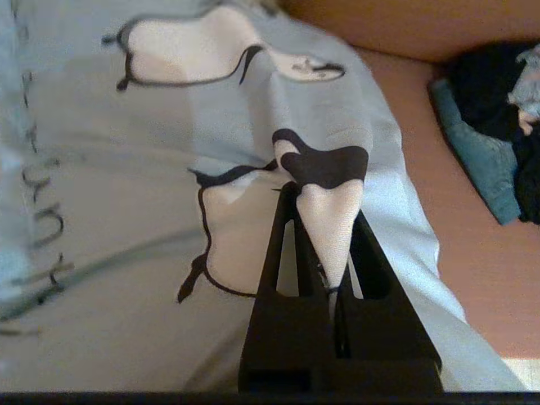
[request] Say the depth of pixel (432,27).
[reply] 51.9 cm
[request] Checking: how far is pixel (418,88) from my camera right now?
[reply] 61.3 cm
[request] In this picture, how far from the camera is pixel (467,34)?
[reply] 52.6 cm
